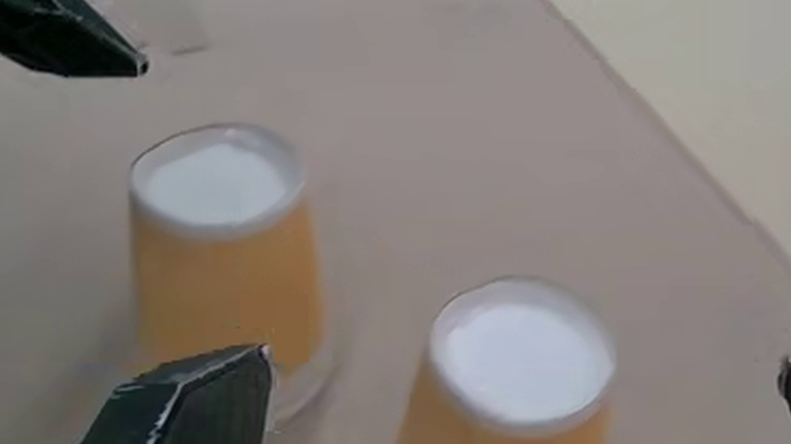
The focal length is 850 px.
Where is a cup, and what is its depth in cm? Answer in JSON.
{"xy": [226, 247], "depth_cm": 25.9}
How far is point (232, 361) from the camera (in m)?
0.090
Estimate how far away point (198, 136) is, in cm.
27.4
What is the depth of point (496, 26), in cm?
56.6
